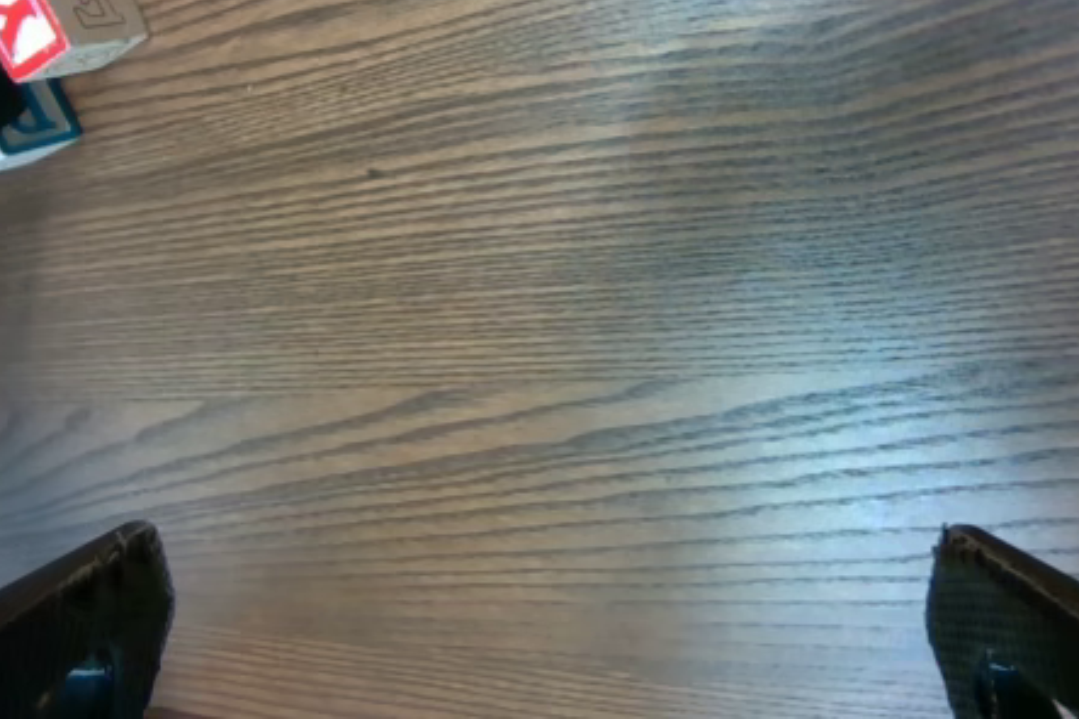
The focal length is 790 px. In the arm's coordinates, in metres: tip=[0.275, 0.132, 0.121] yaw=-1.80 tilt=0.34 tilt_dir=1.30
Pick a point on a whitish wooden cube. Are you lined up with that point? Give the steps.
Whitish wooden cube: pixel (57, 13)
Spot straight below the gripper: (711, 221)
Error right in the picture: about -0.185 m
Error up in the picture: about 0.049 m
Picture right, in the arm's axes = (cos(yaw), sin(yaw)) = (cos(-1.80), sin(-1.80)) = (-0.227, -0.974)
Picture up, in the arm's axes = (-sin(yaw), cos(yaw)) = (0.974, -0.227)
Move = error right * picture right + error up * picture up = -0.185 * (-0.227, -0.974) + 0.049 * (0.974, -0.227) = (0.090, 0.169) m
Goal = tip + move = (0.275, 0.132) + (0.090, 0.169) = (0.365, 0.301) m
Distance to move = sqrt(0.090^2 + 0.169^2) = 0.191 m
Lined up (within 0.02 m)? 0.191 >= 0.02, so no
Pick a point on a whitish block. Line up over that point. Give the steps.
Whitish block: pixel (47, 127)
Spot straight below the gripper: (711, 221)
Error right in the picture: about -0.221 m
Error up in the picture: about 0.010 m
Picture right, in the arm's axes = (cos(yaw), sin(yaw)) = (cos(-1.80), sin(-1.80)) = (-0.227, -0.974)
Picture up, in the arm's axes = (-sin(yaw), cos(yaw)) = (0.974, -0.227)
Move = error right * picture right + error up * picture up = -0.221 * (-0.227, -0.974) + 0.010 * (0.974, -0.227) = (0.060, 0.213) m
Goal = tip + move = (0.275, 0.132) + (0.060, 0.213) = (0.335, 0.345) m
Distance to move = sqrt(0.060^2 + 0.213^2) = 0.221 m
Already lined up (within 0.02 m)? 0.221 >= 0.02, so no
